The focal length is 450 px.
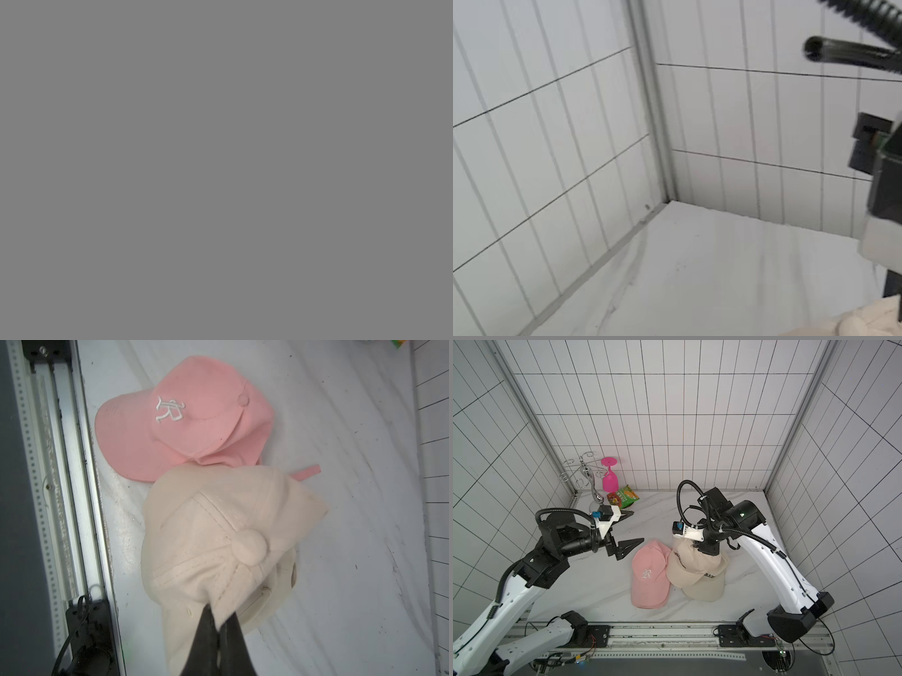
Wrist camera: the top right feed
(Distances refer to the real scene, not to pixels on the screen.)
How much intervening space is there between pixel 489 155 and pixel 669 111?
1.179 feet

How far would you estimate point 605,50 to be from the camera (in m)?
0.83

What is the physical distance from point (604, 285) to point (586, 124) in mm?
258

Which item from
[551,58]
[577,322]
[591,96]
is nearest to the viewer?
[577,322]

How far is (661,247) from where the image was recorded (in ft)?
2.65

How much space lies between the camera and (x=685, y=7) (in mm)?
805

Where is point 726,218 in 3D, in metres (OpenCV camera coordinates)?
(0.098, 0.094, 0.859)

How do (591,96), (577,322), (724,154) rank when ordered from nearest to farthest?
1. (577,322)
2. (591,96)
3. (724,154)

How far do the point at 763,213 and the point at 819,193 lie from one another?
129 millimetres

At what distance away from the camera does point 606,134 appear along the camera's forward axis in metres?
0.85

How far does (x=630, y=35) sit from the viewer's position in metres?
0.87

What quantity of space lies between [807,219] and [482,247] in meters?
0.55

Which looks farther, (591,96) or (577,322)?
(591,96)

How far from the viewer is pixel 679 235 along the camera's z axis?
2.725 feet

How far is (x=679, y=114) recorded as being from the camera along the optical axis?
0.91 meters

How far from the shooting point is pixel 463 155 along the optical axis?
63.8 centimetres

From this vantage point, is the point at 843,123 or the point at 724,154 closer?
the point at 843,123

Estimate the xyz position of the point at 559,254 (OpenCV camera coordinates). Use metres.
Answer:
(-0.197, 0.142, 0.785)

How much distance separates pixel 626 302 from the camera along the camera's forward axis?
27.35 inches

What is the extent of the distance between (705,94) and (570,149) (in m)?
0.26

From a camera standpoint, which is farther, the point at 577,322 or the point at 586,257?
the point at 586,257

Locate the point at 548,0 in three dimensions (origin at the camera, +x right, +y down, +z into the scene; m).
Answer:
(-0.182, -0.223, 0.726)

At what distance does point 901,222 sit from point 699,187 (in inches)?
31.47
